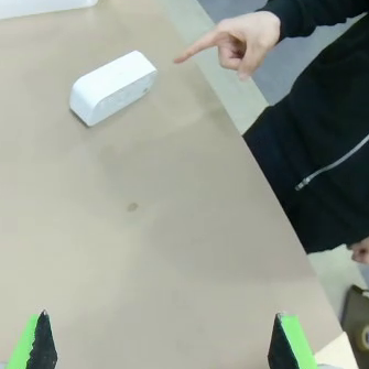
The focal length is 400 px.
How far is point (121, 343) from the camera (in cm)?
47.7
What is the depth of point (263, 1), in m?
2.508
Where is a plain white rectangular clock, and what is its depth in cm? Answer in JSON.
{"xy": [112, 87], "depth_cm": 55.1}
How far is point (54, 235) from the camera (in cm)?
51.4
